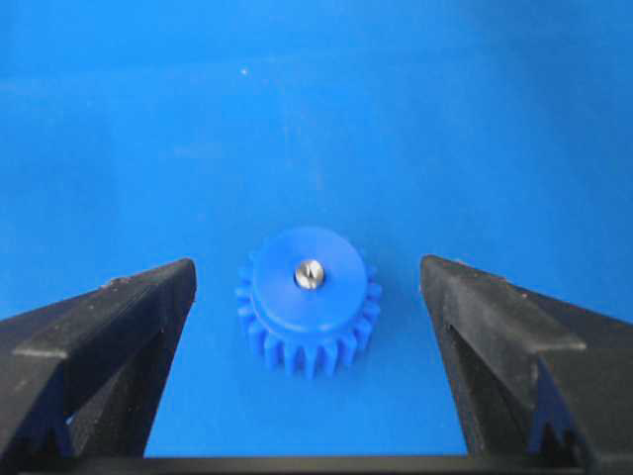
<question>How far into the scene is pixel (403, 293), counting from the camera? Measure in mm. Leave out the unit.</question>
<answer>314</answer>
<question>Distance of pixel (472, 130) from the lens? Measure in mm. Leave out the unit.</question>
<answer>365</answer>
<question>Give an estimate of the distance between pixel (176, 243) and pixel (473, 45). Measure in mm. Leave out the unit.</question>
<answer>222</answer>
